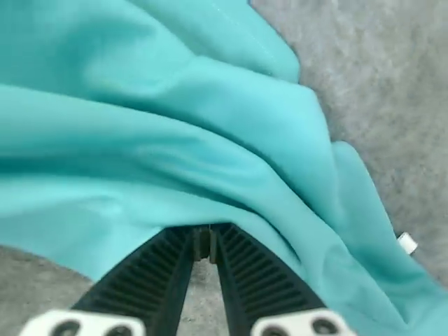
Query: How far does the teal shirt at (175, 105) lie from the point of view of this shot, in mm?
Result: Approx. 135 mm.
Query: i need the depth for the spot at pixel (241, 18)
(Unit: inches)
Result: Approx. 5.6 in.
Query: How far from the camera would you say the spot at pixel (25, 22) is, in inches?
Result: Approx. 5.1 in.
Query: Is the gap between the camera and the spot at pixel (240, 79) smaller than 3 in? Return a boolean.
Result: False
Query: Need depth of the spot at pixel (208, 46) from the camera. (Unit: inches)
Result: Approx. 5.6 in.
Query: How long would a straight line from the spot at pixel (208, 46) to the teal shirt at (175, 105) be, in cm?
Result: Approx. 3.1 cm.
